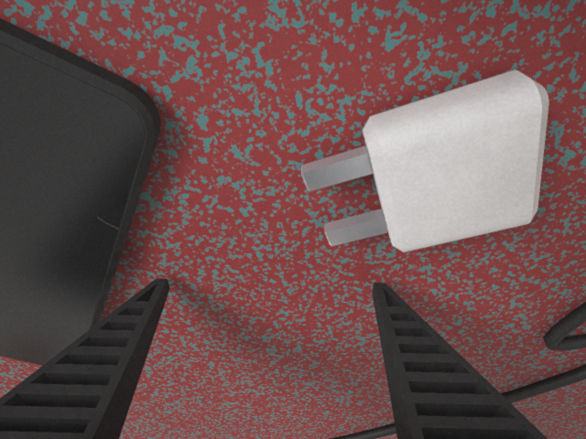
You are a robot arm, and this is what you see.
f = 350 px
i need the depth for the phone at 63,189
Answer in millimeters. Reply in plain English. 99 millimetres from the camera.
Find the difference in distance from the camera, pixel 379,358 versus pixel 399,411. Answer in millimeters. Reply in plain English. It's 76 millimetres deeper.
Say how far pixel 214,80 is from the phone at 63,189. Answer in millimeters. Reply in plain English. I'd say 54 millimetres.
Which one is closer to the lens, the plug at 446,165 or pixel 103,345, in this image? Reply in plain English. That's the plug at 446,165.
